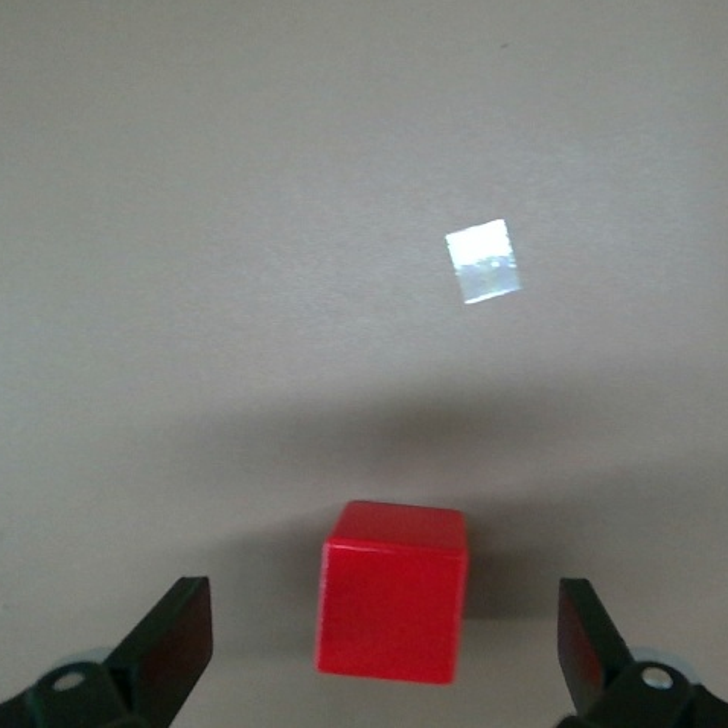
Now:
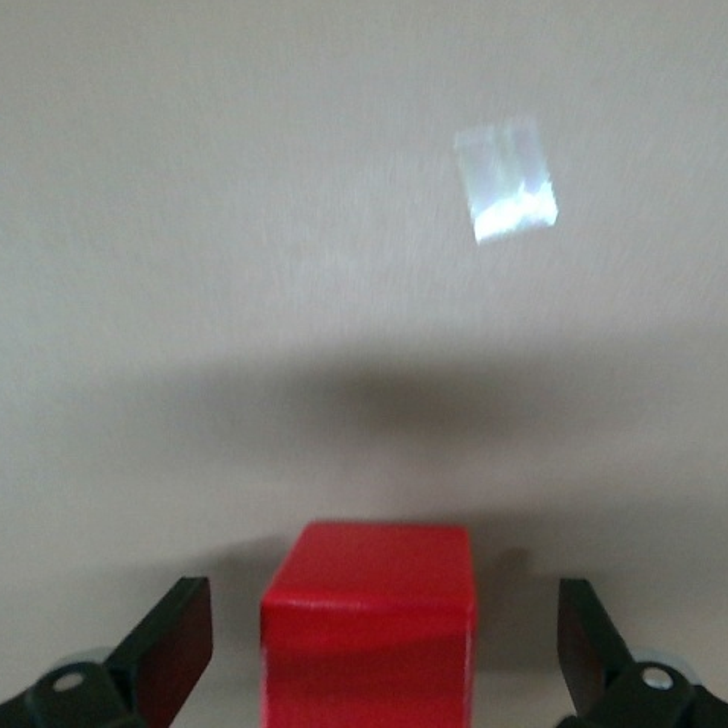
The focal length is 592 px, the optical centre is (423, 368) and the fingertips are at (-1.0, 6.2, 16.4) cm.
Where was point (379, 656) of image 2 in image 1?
[402, 585]
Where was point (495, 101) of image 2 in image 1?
[475, 208]
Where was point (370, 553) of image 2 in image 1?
[396, 521]
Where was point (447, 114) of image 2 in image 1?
[440, 219]
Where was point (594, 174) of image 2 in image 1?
[546, 255]
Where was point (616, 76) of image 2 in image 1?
[560, 190]
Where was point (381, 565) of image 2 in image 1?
[401, 529]
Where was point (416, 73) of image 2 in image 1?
[418, 191]
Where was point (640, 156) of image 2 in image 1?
[579, 242]
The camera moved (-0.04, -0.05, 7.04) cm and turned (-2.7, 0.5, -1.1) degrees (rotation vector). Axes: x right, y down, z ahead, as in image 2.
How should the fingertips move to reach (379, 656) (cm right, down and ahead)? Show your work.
Match in image 1: (402, 585)
Lens distortion: small
With the camera's turn undone = (402, 585) rotated by (2.7, -0.5, 1.1) degrees = (393, 553)
Disparity in y = 553 − 656 = -103 px
Pixels from centre = 553 − 368 = 185 px
Depth = (focal length × move down − pixels from centre × move ahead) ÷ disparity = (592 × (-0.05) − 185 × 7.04) ÷ (-103) = (-29.6 − 1302.4) ÷ (-103) = -1332 ÷ (-103) = 12.9 cm
Right of the camera = (x − centre x) × depth ÷ focal length = (379 − 423) × 12.9 ÷ 592 = -1.0 cm
Down from the camera = (y − centre y) × depth ÷ focal length = (656 − 368) × 12.9 ÷ 592 = 6.3 cm
Offset = (right, down, depth) − fingertips = (-1.0, 6.3, 12.9) − (-1.0, 6.2, 16.4) = (0.0, 0.1, -3.5) cm
Between the fingers? maybe
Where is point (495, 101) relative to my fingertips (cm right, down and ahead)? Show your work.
Match in image 1: (475, 208)
Lens distortion: small
With the camera's turn undone = (475, 208) rotated by (2.7, -0.5, 1.1) degrees = (474, 179)
Disparity in y = 179 − 101 = 78 px
Pixels from centre = 179 − 368 = -189 px
Depth = (focal length × move down − pixels from centre × move ahead) ÷ disparity = (592 × (-0.05) − (-189) × 7.04) ÷ 78 = (-29.6 − (-1330.56)) ÷ 78 = 1300.96 ÷ 78 = 16.7 cm
Right of the camera = (x − centre x) × depth ÷ focal length = (495 − 423) × 16.7 ÷ 592 = 2.0 cm
Down from the camera = (y − centre y) × depth ÷ focal length = (101 − 368) × 16.7 ÷ 592 = -7.5 cm
Offset = (right, down, depth) − fingertips = (2.0, -7.5, 16.7) − (-1.0, 6.2, 16.4) = (3.0, -13.7, 0.3) cm
Between the fingers? no
